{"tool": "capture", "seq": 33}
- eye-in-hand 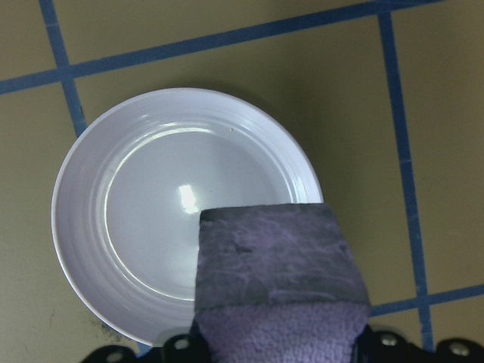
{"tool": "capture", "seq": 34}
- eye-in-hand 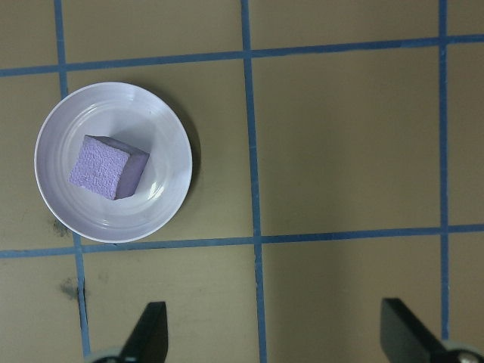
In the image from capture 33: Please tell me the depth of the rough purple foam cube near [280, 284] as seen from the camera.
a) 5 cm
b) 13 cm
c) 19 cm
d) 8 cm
b
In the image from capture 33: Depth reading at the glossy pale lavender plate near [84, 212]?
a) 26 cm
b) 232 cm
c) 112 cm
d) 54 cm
a
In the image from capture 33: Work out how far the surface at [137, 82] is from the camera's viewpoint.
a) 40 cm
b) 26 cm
b
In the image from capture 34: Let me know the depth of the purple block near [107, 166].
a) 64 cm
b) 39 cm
b
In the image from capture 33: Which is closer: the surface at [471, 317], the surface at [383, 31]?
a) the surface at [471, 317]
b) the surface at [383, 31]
b
